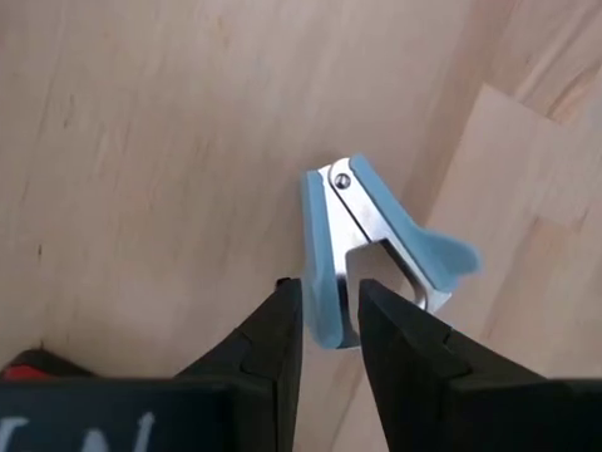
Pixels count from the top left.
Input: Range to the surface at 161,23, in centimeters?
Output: 10.4
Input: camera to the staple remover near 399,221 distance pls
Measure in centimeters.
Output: 11.6
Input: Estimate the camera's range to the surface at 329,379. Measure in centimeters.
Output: 14.9
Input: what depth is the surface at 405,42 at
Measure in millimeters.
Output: 126
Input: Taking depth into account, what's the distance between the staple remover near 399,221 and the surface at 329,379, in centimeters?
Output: 6.8
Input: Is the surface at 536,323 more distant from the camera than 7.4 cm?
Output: Yep
